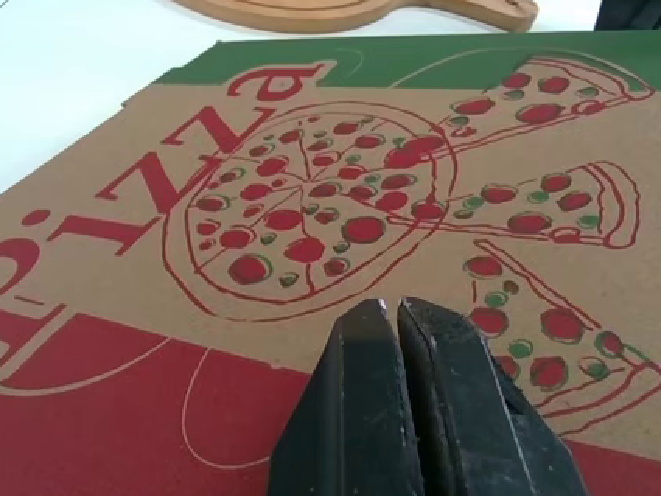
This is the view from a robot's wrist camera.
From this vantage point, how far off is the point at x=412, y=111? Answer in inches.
approx. 7.4 in
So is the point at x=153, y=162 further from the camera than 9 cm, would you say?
yes
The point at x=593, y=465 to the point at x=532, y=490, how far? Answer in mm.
approx. 32 mm
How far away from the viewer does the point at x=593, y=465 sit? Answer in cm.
approx. 8.6 cm
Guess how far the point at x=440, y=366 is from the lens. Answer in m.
approx. 0.074 m
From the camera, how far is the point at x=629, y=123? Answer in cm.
approx. 15.7 cm
